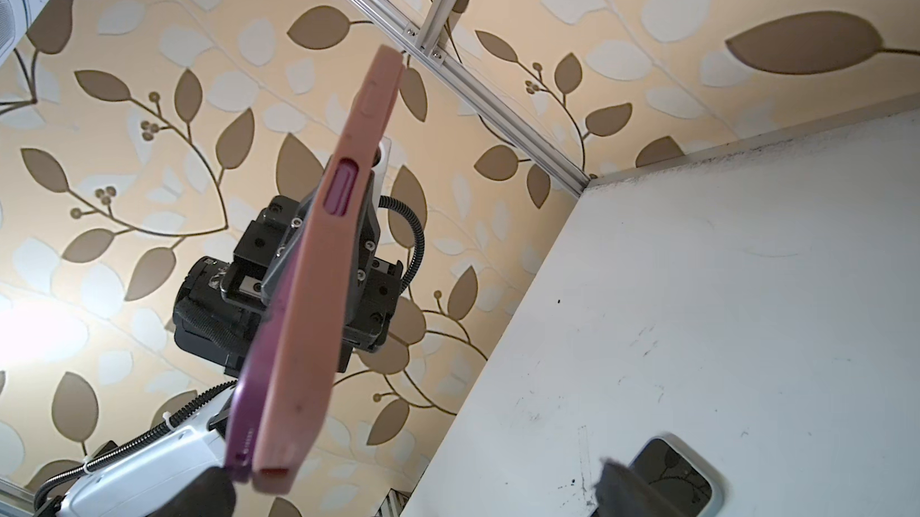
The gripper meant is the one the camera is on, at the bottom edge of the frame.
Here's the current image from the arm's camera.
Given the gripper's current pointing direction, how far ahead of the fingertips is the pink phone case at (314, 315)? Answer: 0.005 meters
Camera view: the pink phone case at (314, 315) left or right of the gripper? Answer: Left
